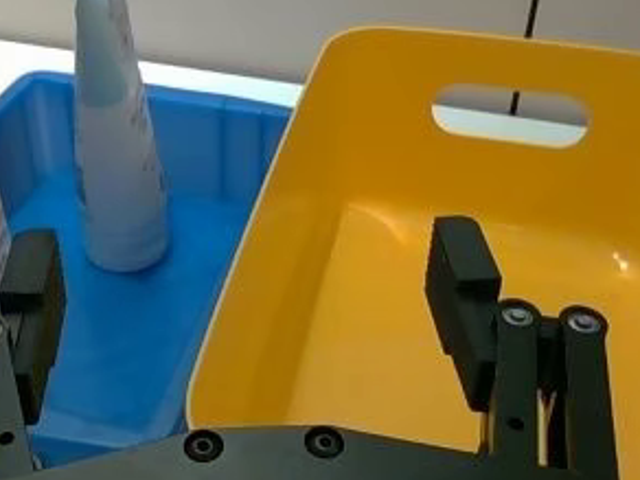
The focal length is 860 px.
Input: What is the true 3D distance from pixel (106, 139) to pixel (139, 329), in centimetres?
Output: About 9.2 cm
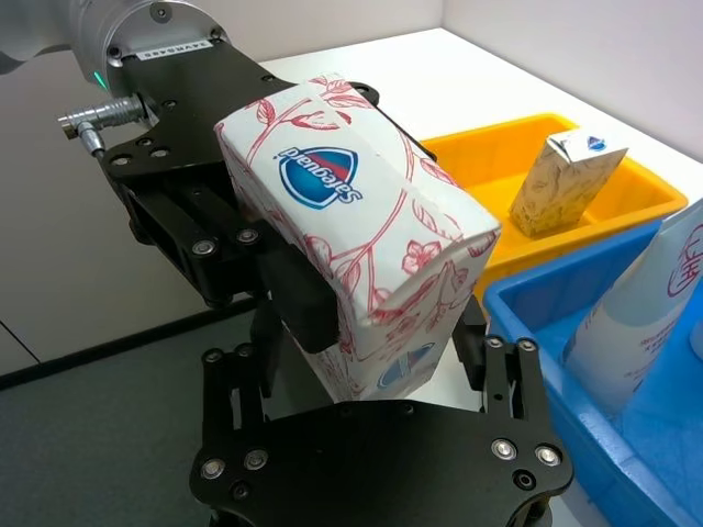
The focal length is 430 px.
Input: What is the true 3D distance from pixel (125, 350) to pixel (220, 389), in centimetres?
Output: About 137.5 cm
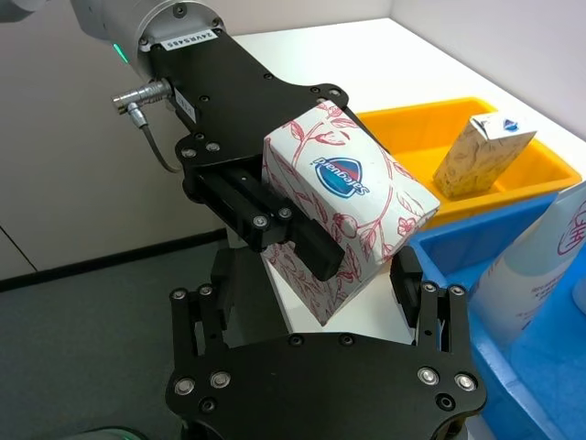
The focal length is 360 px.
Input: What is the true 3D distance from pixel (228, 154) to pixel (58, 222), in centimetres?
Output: About 123.2 cm
